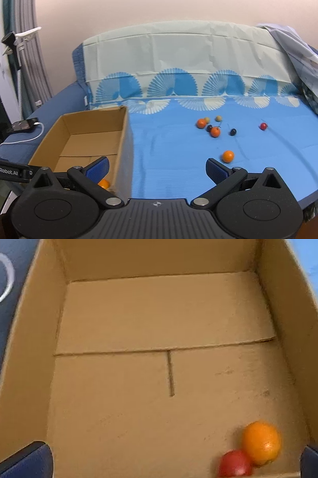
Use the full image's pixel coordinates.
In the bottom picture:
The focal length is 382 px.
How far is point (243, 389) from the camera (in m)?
0.41
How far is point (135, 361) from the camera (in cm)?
43.7
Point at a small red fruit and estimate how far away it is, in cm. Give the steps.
Position in the image: (235, 464)
Endpoints: (219, 463), (252, 463)
Apparent size = 252 - 219 = 33 px
Actual size ≈ 3.0 cm
Distance from the camera = focal length × actual size / apparent size = 382 × 3.0 / 33 = 34.7 cm
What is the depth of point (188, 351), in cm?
44.4
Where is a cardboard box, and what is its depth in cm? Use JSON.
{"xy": [133, 258], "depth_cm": 49.8}
